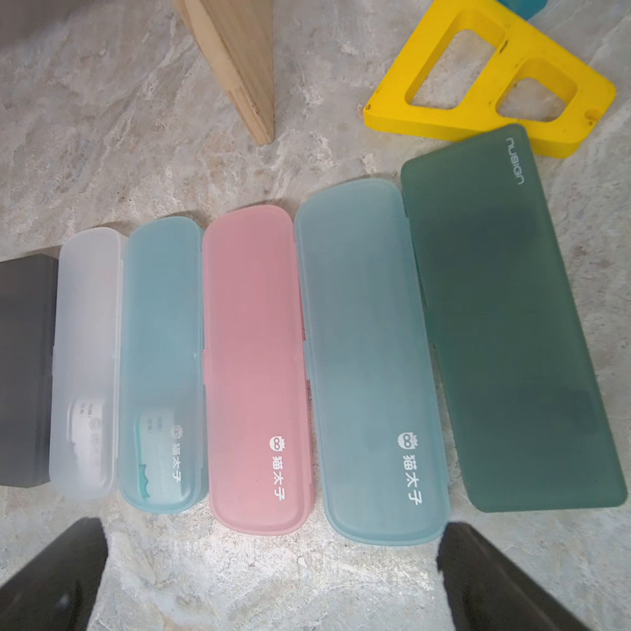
Which side, left or right, should the arm veer to deliberately nudge the dark green case at <507, 327>?
=> right
With the gripper at the image centre, which of its sides is less likely to bump the black case at <20, 372>, left or right?
=> right
